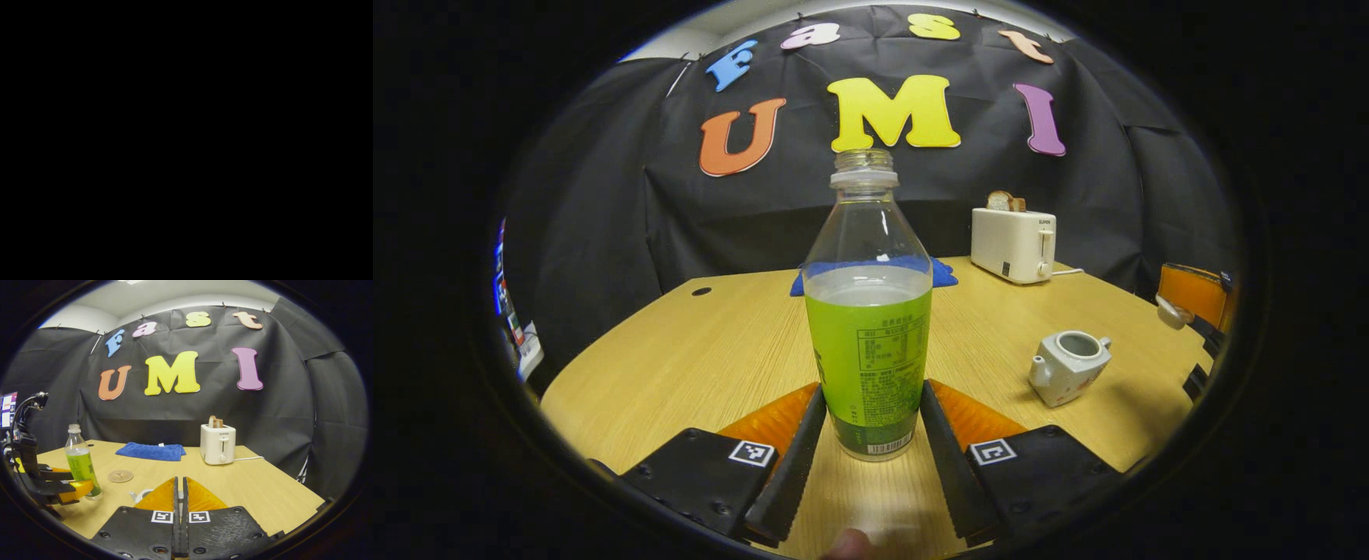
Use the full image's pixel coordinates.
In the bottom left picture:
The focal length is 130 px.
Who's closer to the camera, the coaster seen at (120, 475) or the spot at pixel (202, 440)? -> That's the coaster seen at (120, 475).
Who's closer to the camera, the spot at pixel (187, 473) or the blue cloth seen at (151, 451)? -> That's the spot at pixel (187, 473).
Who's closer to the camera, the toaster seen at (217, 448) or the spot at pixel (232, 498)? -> That's the spot at pixel (232, 498).
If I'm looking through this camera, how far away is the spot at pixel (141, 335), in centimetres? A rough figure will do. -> About 79 centimetres from the camera.
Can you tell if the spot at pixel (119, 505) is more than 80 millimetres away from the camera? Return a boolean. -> true
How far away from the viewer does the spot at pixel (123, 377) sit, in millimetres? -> Looks like 803 millimetres.
